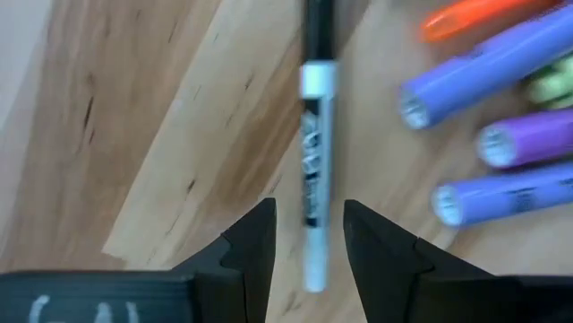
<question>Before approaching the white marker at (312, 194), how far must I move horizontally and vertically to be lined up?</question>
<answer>0.1 cm to the left; 0.8 cm up.</answer>
